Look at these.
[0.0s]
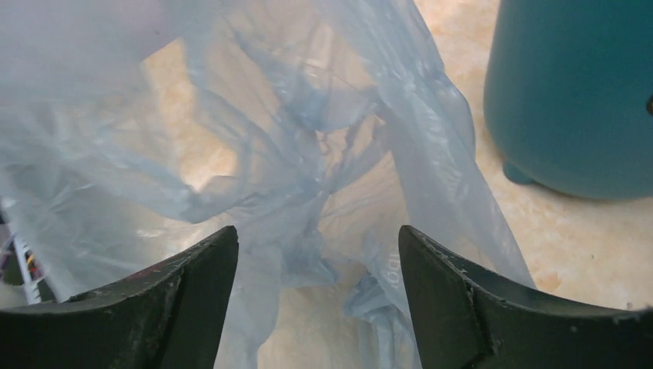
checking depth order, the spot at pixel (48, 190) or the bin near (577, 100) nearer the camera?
the bin near (577, 100)
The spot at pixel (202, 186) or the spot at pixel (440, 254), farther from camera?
the spot at pixel (202, 186)
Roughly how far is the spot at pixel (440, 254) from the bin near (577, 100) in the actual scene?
0.191 metres
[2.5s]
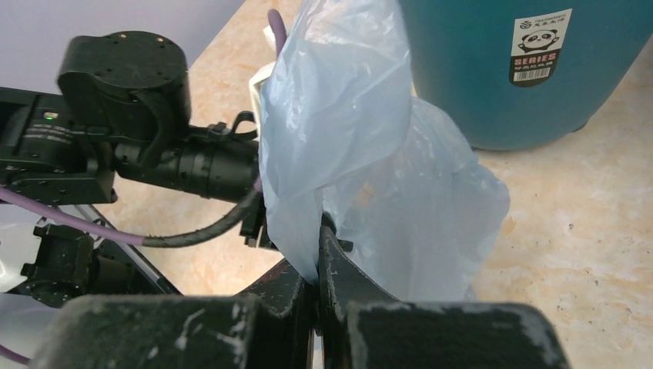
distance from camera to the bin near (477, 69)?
0.261 metres
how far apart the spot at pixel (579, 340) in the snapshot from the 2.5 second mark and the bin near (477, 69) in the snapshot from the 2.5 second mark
0.254 metres
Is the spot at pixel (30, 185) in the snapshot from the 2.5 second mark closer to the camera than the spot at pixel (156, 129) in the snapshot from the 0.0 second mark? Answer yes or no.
yes
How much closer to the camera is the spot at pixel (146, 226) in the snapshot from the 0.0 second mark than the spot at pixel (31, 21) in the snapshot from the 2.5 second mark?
0.137 metres
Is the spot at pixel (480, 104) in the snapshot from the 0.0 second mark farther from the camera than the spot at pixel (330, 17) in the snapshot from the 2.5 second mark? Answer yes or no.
yes
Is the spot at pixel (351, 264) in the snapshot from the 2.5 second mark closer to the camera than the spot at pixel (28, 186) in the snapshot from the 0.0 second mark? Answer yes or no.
yes
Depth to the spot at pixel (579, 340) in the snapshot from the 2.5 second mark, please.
0.292 metres
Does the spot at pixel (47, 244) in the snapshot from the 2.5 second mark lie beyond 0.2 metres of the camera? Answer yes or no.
yes
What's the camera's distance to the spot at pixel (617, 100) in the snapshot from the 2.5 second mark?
0.371 metres
